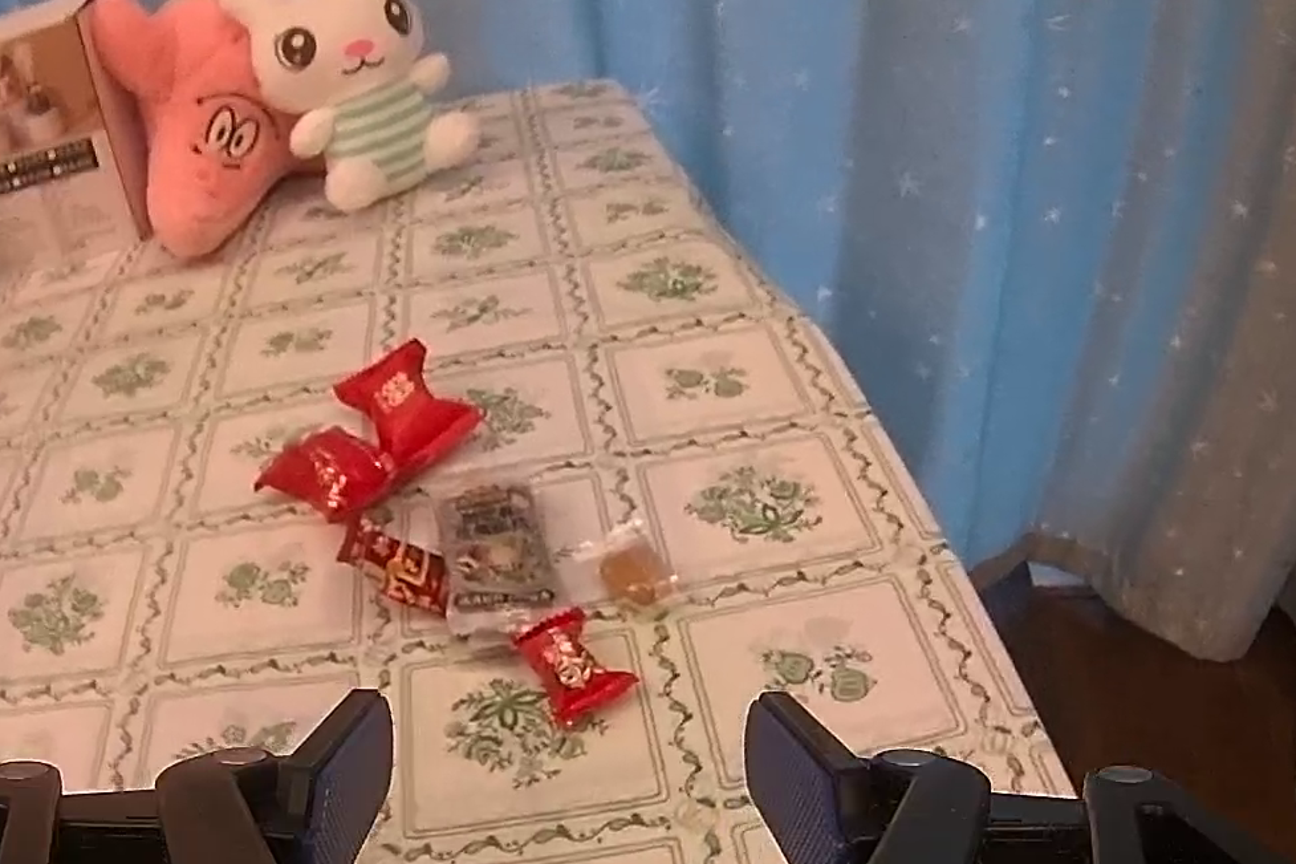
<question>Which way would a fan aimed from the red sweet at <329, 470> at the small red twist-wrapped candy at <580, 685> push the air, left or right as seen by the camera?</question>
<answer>Right.</answer>
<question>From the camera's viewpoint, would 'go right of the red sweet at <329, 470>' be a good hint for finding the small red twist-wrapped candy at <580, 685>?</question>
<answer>Yes.</answer>
